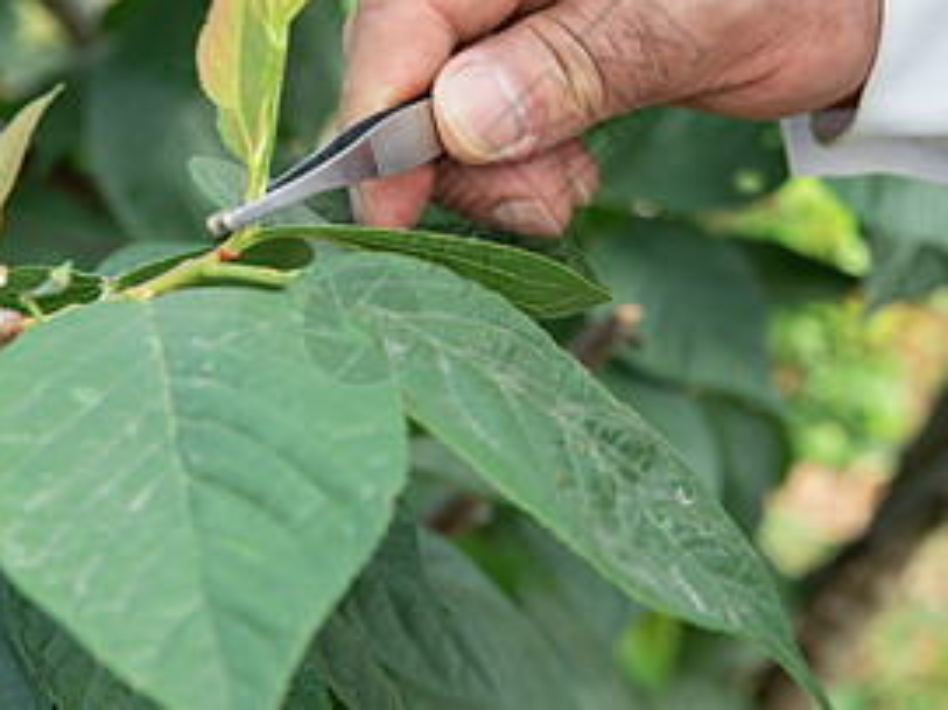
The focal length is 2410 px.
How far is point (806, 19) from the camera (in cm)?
58.0
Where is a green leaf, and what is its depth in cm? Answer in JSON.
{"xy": [246, 22], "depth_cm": 45.4}
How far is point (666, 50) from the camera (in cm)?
55.1
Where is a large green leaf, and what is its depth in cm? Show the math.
Pixel: (470, 264)
Edge pixels: (257, 236), (606, 299)
Apparent size = sqrt((606 - 257)^2 + (299 - 236)^2) = 355 px
Actual size: about 6.7 cm
Depth = focal length * actual size / apparent size = 2410 * 6.7 / 355 = 45.5 cm
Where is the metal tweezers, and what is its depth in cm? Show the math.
Pixel: (348, 162)
Edge pixels: (211, 229), (432, 120)
Apparent size = sqrt((432 - 211)^2 + (229 - 120)^2) = 246 px
Actual size: about 5.3 cm
Depth = focal length * actual size / apparent size = 2410 * 5.3 / 246 = 51.9 cm
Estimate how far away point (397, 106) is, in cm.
53.3
